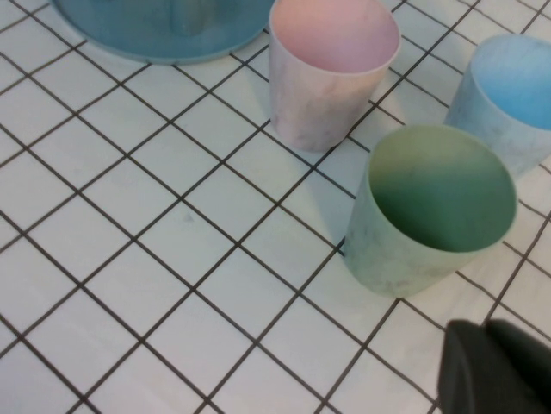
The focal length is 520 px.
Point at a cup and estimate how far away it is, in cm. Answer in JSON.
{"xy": [333, 47], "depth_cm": 35.1}
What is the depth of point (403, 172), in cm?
30.0
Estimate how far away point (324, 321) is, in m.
0.304
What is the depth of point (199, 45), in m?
0.396
